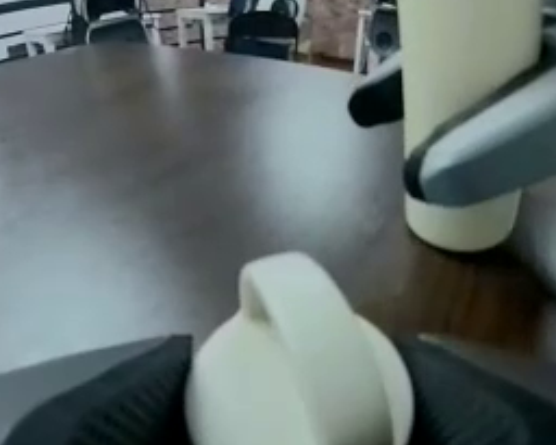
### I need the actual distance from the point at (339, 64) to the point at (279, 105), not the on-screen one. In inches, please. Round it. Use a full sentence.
distance from the point at (339, 64) to the point at (279, 105) is roughly 154 in

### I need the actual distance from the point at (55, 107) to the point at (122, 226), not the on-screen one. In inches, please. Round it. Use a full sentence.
distance from the point at (55, 107) to the point at (122, 226) is roughly 11 in

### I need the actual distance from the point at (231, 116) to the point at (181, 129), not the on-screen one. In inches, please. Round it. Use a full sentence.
distance from the point at (231, 116) to the point at (181, 129) is roughly 2 in

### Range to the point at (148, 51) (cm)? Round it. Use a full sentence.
The point at (148, 51) is at a depth of 62 cm.

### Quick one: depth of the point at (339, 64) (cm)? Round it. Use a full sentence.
From where the picture was taken, the point at (339, 64) is about 371 cm away.

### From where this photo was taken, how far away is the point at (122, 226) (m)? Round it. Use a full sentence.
In camera coordinates, the point at (122, 226) has a depth of 0.17 m.

